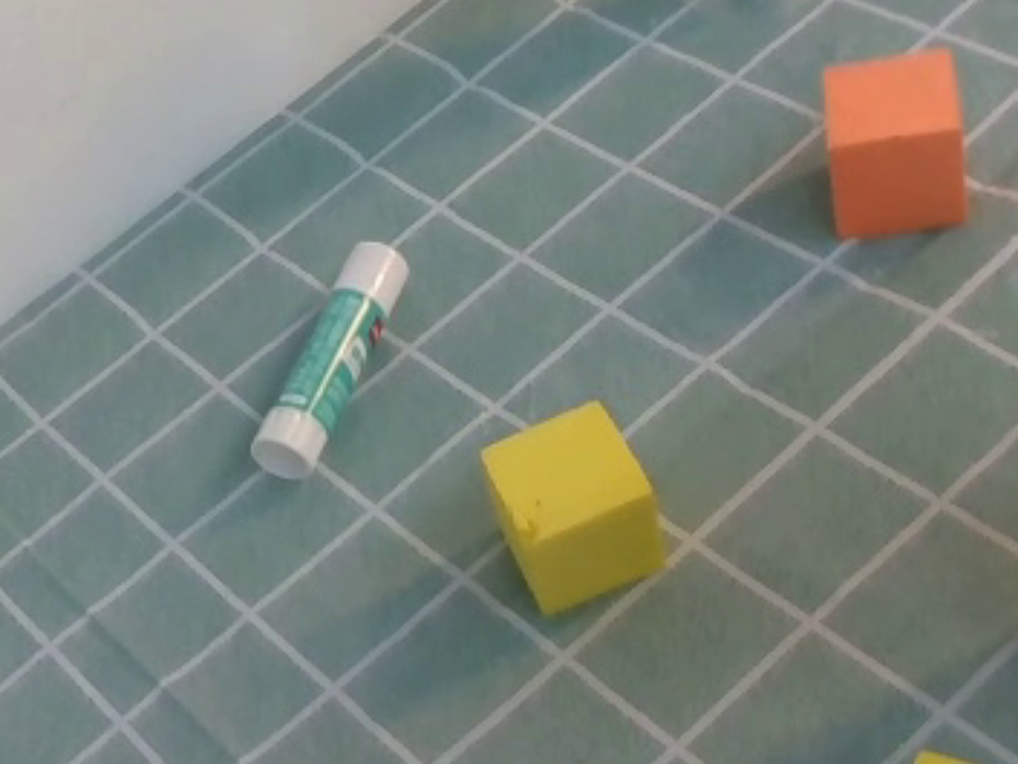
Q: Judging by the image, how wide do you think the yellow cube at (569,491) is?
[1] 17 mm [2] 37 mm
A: 2
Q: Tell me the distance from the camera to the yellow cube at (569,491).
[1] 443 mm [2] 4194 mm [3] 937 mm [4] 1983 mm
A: 1
